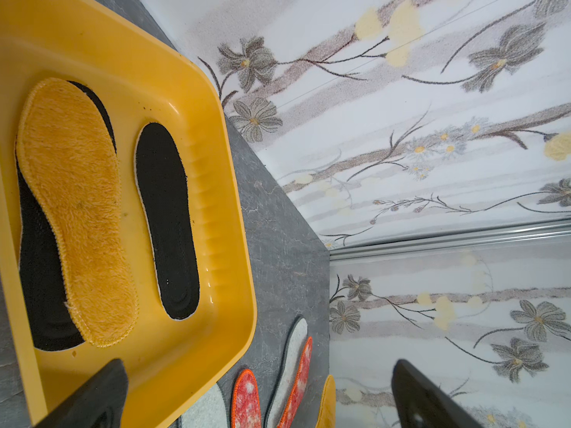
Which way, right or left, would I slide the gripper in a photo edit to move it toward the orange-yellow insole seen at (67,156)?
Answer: left
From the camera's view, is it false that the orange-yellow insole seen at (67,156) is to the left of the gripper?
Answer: no
